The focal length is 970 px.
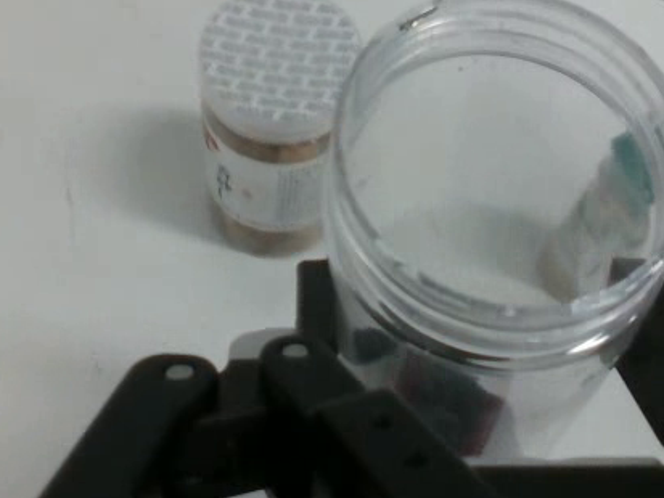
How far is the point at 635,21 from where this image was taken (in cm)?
54.2

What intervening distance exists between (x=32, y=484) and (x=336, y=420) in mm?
325

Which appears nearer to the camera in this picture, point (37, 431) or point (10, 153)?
point (37, 431)

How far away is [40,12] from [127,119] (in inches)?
3.24

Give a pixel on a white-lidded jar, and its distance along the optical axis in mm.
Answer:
(272,122), 357 mm

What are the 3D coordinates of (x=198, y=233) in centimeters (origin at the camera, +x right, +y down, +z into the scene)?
(-6.4, -0.7, 46.4)

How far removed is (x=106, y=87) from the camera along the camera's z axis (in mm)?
494

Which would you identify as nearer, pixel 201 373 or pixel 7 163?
pixel 201 373

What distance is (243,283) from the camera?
1.492 ft

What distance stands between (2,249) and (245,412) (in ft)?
1.121

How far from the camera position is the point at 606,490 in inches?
4.66

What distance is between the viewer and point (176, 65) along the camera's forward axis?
0.503 meters

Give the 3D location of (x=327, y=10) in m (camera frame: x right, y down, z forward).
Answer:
(-0.002, -0.094, 0.378)

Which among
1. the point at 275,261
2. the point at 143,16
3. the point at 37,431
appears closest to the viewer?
the point at 37,431

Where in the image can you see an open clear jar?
[510, 193]

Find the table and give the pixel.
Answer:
(13, 26)

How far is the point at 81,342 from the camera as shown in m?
0.437

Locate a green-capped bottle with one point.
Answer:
[606, 209]

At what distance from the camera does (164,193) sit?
0.471 meters

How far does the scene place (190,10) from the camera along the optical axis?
0.519 meters

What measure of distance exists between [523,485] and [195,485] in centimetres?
4.8
